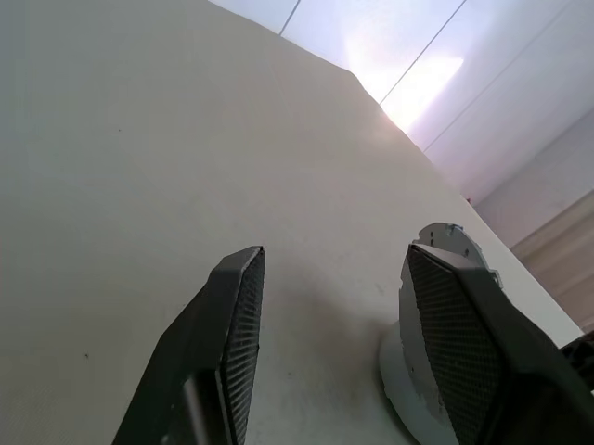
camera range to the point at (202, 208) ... 9.3 inches
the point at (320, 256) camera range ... 11.0 inches
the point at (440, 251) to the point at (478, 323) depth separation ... 1.0 inches
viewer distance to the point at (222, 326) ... 2.6 inches
